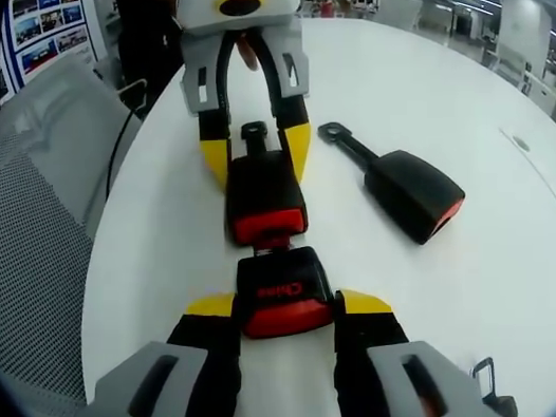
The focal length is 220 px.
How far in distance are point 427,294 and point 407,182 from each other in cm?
8.1

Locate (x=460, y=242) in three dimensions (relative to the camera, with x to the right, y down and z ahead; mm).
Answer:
(143, 29, 131)

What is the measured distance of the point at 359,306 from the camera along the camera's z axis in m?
0.09

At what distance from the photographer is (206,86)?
0.15 metres

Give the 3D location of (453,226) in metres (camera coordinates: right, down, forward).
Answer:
(0.143, 0.017, 0.140)

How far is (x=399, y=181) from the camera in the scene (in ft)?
0.47

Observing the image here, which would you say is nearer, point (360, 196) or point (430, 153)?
point (360, 196)

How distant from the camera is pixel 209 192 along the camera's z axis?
0.630 feet

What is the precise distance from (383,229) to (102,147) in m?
0.37

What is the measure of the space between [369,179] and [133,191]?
0.23m

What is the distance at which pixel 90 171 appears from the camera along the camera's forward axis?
0.23 metres

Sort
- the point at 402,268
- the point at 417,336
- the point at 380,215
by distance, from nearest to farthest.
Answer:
the point at 417,336 < the point at 402,268 < the point at 380,215

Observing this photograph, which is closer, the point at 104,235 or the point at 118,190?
the point at 104,235

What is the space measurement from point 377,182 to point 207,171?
0.15 m

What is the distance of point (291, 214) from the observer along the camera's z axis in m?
0.14

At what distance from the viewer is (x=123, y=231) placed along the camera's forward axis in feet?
0.58

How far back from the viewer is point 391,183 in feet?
0.48

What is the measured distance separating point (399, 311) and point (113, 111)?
43.1cm

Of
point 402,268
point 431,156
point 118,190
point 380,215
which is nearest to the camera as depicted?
point 402,268

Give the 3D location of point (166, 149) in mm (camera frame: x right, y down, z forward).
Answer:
(-139, -72, 246)

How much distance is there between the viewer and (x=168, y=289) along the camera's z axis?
0.459 ft

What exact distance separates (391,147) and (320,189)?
97 millimetres

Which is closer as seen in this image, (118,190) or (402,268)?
(402,268)
